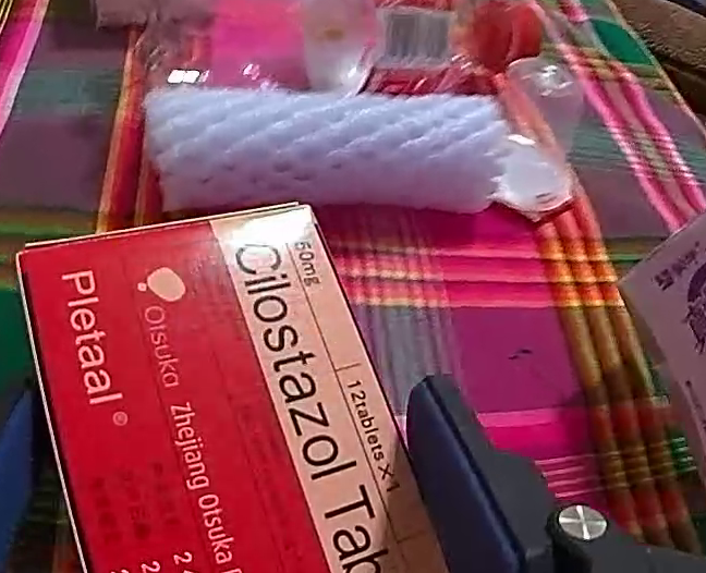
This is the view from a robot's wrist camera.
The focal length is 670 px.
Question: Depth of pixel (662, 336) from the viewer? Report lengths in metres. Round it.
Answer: 0.16 metres from the camera.

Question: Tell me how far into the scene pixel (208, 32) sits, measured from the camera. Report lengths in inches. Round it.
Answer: Depth: 7 inches.

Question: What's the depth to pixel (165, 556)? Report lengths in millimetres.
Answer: Somewhere near 97 millimetres.

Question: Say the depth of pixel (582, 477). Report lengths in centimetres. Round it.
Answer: Its depth is about 17 centimetres.

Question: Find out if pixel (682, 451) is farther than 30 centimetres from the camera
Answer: no

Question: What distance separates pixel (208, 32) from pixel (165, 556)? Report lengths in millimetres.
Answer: I'd say 149 millimetres.

